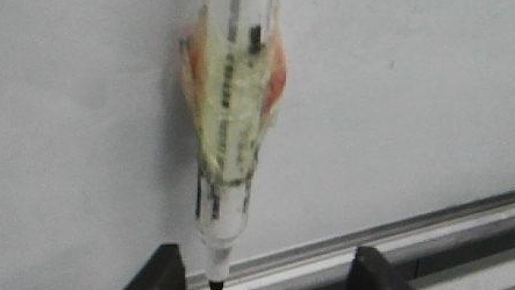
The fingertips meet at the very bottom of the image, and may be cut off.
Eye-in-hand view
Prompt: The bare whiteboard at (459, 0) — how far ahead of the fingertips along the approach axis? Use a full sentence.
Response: Along the tool axis, the bare whiteboard at (459, 0) sits beyond the tool tip by 0.091 m.

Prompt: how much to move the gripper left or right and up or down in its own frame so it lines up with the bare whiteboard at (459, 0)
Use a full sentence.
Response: The alignment correction needed for the bare whiteboard at (459, 0) in the gripper frame is 0.064 m right and 0.043 m up.

